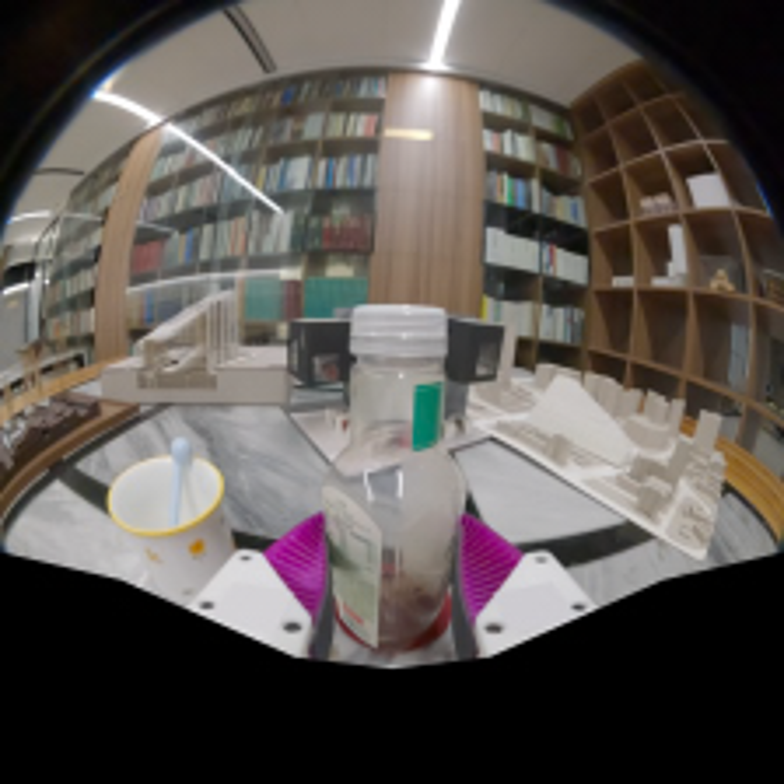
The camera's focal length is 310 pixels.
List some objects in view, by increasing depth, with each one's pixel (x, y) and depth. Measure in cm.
white cup: [180, 561], 13.6 cm
light blue spoon: [180, 449], 19.1 cm
black box: [474, 344], 43.6 cm
black box: [316, 348], 45.2 cm
white architectural model: [197, 355], 58.6 cm
wooden bookshelf: [306, 145], 165.4 cm
wooden bookshelf: [530, 152], 166.4 cm

